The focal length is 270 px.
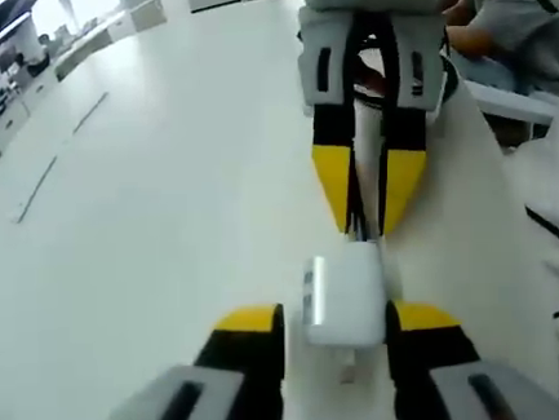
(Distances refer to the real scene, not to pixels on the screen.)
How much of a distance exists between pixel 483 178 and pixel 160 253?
239 mm

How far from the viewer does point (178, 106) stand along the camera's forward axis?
29.5cm

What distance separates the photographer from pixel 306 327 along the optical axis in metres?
0.101

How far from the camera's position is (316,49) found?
0.130m

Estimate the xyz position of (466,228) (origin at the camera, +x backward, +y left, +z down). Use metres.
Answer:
(-0.141, -0.115, 0.014)

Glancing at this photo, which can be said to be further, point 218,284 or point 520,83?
point 520,83

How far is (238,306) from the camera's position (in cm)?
15.0

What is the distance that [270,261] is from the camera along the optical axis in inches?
6.38

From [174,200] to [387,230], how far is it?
0.521 feet

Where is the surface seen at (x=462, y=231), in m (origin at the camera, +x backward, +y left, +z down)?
(-0.140, -0.111, 0.017)

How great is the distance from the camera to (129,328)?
15.4cm

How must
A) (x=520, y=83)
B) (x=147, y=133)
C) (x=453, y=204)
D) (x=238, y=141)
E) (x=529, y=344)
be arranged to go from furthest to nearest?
(x=520, y=83)
(x=147, y=133)
(x=238, y=141)
(x=453, y=204)
(x=529, y=344)

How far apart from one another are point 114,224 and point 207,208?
0.097m

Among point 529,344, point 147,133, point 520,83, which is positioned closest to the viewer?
point 529,344

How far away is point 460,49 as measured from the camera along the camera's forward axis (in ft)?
1.585

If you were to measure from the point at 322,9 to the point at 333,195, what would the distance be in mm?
106

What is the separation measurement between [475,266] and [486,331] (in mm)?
40

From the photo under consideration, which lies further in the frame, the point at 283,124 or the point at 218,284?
the point at 283,124

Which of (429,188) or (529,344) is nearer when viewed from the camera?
(529,344)

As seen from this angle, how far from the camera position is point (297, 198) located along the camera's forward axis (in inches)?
7.22

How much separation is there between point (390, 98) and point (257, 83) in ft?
0.642

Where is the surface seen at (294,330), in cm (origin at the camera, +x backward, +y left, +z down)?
(-13.6, -0.6, 6.4)

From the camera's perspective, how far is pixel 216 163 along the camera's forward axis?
221 mm
